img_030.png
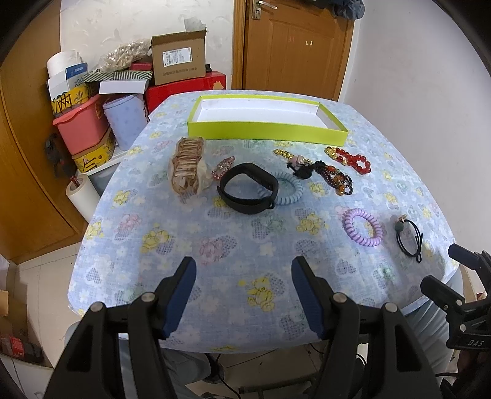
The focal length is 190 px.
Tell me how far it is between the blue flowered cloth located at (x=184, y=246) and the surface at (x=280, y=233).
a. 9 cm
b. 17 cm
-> a
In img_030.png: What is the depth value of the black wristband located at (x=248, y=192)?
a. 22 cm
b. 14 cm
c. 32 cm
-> a
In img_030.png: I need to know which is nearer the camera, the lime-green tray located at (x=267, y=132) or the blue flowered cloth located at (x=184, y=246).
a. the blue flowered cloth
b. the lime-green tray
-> a
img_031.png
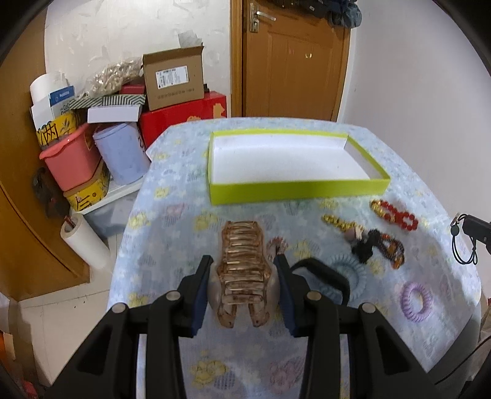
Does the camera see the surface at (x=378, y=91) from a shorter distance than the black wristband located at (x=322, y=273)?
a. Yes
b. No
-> b
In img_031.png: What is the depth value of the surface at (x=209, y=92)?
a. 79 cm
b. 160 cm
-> a
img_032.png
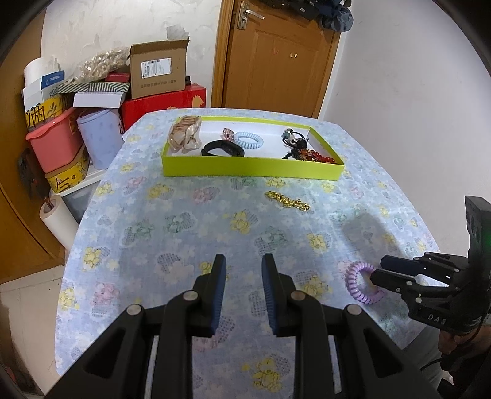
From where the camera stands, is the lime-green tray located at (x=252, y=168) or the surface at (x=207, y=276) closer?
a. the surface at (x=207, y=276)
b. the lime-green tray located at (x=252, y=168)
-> a
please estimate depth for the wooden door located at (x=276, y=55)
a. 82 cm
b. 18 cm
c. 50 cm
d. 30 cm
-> a
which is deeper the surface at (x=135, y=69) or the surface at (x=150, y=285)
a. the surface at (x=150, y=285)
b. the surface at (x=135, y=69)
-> b
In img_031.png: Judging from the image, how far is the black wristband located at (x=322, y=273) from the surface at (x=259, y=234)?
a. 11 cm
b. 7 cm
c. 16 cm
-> b
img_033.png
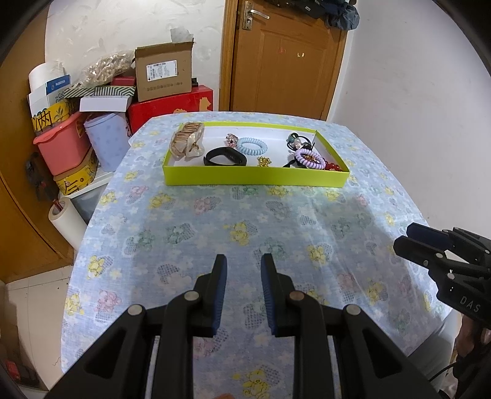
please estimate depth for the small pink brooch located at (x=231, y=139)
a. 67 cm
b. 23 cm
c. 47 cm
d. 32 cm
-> d
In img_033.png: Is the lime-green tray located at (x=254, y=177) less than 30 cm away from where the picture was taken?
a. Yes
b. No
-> a
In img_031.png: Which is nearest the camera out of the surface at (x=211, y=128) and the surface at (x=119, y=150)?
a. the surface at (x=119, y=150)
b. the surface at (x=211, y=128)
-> b
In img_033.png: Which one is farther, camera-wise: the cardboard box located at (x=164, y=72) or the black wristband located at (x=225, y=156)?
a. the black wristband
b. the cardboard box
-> b
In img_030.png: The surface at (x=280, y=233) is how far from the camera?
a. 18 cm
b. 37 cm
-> a
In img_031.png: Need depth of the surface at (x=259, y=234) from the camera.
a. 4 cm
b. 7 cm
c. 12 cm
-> c
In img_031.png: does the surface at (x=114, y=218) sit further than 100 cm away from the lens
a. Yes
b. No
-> b
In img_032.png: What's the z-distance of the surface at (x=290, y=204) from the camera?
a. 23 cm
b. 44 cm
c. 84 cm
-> a
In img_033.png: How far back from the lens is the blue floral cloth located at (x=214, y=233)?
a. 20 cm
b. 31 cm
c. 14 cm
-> a
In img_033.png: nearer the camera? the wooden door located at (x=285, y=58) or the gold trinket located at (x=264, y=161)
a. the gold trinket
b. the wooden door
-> a
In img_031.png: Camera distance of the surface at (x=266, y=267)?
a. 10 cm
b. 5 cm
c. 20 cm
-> a
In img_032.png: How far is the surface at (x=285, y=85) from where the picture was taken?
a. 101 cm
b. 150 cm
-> a
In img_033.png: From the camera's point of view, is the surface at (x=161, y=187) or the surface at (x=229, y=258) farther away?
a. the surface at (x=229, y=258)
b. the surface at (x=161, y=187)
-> b
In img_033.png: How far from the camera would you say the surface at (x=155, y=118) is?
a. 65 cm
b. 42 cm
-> b
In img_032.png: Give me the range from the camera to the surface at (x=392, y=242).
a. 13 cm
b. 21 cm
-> b
